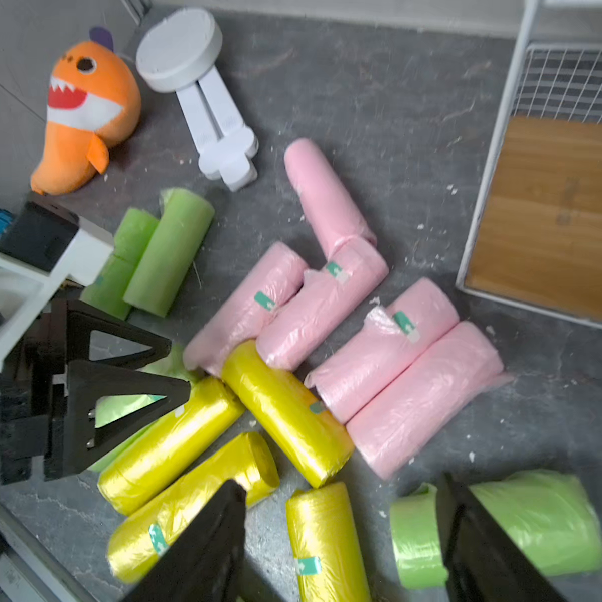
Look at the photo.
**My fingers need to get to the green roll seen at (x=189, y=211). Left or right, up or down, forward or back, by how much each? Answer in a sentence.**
Using the gripper's own axes, the move from the fingertips to the green roll seen at (x=189, y=211) is 17.9 cm left, 0.3 cm up and 31.4 cm forward.

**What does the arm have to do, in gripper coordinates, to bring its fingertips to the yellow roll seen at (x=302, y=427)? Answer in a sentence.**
The fingertips will meet the yellow roll seen at (x=302, y=427) after a gripper-frame move of 3.7 cm left, 11.7 cm down and 13.7 cm forward.

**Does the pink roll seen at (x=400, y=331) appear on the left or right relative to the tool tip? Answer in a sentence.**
Aligning the TCP with the pink roll seen at (x=400, y=331) requires a shift to the right.

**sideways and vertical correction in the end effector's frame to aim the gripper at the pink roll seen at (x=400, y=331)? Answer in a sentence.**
Aligning the claw with the pink roll seen at (x=400, y=331) in the end effector's frame takes 4.1 cm right and 5.5 cm down.

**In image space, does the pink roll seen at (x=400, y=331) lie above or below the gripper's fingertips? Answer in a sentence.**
In the frame, the pink roll seen at (x=400, y=331) is above the gripper's fingertips.

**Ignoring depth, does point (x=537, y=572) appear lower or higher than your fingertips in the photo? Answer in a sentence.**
Point (x=537, y=572) is lower in the photo.

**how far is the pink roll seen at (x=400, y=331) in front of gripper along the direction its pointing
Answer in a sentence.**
The approach depth from the fingertips to the pink roll seen at (x=400, y=331) is about 17.4 cm.

